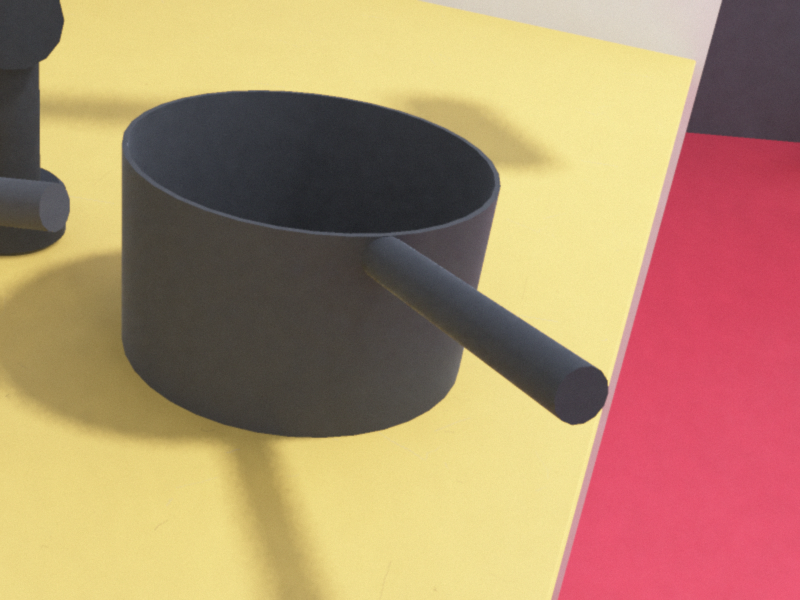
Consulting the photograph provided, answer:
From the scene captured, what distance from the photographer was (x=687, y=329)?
263.9cm

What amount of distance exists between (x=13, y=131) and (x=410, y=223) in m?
0.243

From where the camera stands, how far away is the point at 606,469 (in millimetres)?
2097

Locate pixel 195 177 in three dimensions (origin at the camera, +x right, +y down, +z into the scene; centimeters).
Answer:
(-12.2, -7.3, 67.9)

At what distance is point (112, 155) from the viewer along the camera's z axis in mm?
857

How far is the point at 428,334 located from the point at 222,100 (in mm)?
203

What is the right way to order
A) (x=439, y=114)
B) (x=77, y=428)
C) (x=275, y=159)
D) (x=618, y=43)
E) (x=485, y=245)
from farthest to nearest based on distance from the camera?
(x=618, y=43)
(x=439, y=114)
(x=275, y=159)
(x=485, y=245)
(x=77, y=428)

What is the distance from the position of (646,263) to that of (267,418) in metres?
1.002

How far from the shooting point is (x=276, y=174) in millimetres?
709

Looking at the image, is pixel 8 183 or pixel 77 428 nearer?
pixel 8 183

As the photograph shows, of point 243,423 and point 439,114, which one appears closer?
point 243,423

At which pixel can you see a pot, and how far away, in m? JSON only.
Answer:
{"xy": [314, 295], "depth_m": 0.533}

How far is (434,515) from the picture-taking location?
535mm

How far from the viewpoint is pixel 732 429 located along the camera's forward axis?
228.2 cm

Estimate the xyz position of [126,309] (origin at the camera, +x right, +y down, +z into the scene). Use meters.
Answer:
(-0.145, 0.005, 0.602)

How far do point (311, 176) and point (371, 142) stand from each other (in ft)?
0.148

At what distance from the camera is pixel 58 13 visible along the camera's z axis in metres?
0.644

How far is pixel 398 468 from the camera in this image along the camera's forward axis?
0.563 m
